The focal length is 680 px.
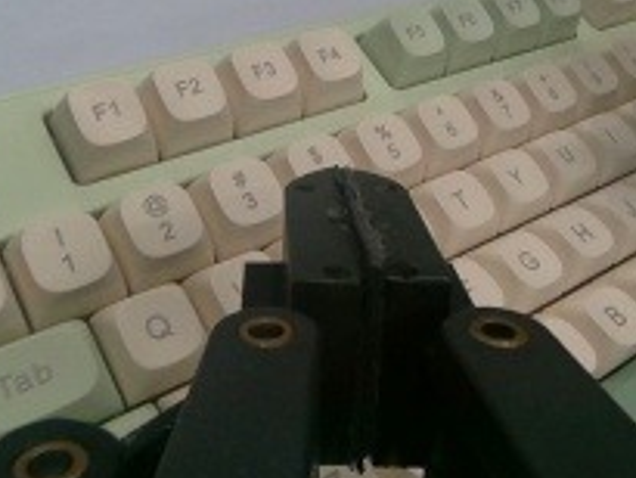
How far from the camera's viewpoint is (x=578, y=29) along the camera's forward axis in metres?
0.216

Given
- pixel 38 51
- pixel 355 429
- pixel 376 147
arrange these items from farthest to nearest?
pixel 38 51 > pixel 376 147 > pixel 355 429

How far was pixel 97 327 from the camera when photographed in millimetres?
118

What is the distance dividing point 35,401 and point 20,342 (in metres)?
0.011

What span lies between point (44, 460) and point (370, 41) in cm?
14.4

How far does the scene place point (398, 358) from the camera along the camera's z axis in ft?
0.258

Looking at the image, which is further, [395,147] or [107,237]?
[395,147]

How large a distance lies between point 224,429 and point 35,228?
0.243ft

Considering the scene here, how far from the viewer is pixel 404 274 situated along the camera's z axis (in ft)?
0.253

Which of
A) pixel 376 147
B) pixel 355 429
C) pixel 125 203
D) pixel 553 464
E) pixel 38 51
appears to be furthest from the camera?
pixel 38 51

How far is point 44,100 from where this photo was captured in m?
0.140

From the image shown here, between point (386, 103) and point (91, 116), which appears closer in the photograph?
point (91, 116)

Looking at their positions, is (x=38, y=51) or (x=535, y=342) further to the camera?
(x=38, y=51)

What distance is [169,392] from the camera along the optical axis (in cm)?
11.7

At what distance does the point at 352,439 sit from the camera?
0.080m

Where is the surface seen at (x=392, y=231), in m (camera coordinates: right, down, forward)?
(0.009, -0.001, 0.083)

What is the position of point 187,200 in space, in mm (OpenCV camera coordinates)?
(-26, -8, 130)

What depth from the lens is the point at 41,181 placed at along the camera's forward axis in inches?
5.16

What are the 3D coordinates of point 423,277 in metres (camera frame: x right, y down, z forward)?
(0.012, 0.004, 0.077)

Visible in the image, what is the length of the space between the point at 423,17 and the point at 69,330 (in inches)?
4.80

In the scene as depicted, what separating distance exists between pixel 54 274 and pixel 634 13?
7.87 inches

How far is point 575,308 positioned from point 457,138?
47 millimetres

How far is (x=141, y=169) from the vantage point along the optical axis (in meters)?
0.139
